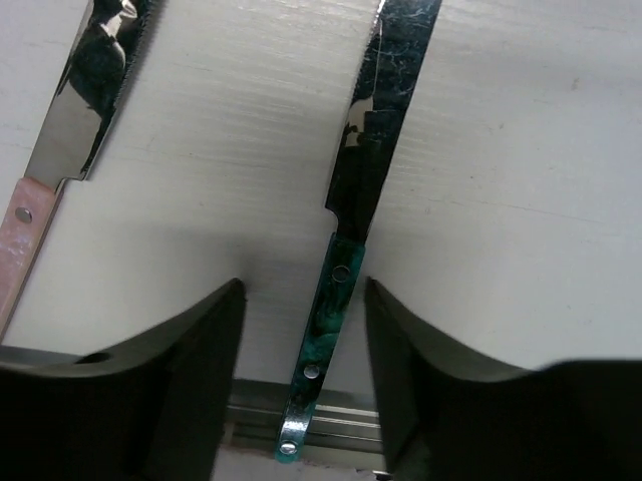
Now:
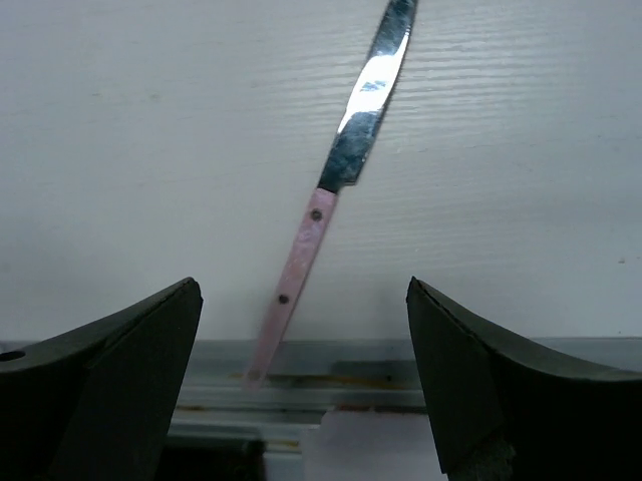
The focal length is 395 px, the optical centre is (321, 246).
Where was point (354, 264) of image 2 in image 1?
[84, 283]
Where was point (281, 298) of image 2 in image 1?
out of view
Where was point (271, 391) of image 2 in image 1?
out of view
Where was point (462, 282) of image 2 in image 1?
hidden
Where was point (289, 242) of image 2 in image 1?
out of view
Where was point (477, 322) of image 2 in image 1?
on the gripper
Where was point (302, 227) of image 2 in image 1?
[5, 227]
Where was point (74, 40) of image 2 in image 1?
out of view
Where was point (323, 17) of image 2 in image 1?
out of view
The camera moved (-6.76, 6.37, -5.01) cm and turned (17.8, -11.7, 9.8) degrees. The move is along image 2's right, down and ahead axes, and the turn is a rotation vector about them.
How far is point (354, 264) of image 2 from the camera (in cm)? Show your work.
Same point in image 1: (84, 283)
Lens distortion: small
With the camera's turn undone = (84, 283) rotated by (-17.8, 11.7, -9.8) degrees = (187, 439)
Parallax in y = 439 - 264 = 175 px
Pixels from centre = 439 - 246 = 193 px
Depth = (focal length * move down - pixels from centre * move ahead) / parallax = (395 * 6.37 - 193 * (-5.01)) / 175 = (2516.15 - (-966.93)) / 175 = 3483.08 / 175 = 19.9 cm
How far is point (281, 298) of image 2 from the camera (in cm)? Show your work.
Same point in image 1: out of view, so can't triangulate
Depth ~ 20.5 cm
